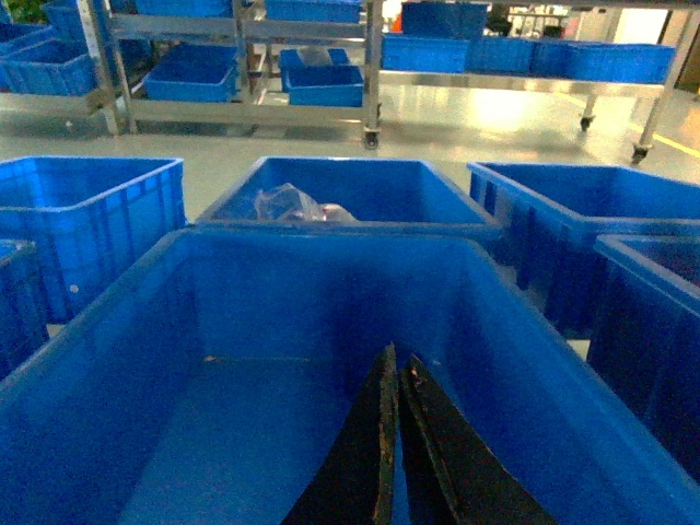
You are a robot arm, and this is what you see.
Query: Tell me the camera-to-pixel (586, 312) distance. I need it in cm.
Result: 54.5 centimeters
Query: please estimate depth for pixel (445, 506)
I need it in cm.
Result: 6.2 centimeters
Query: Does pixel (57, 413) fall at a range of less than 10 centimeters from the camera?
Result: no
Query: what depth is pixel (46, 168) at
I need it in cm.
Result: 88.7 centimeters
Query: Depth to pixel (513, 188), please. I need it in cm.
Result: 69.6 centimeters
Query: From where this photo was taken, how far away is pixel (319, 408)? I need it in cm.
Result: 44.6 centimeters
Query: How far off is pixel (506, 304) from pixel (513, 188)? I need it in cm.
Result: 39.9 centimeters
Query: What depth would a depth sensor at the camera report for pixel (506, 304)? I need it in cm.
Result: 35.2 centimeters
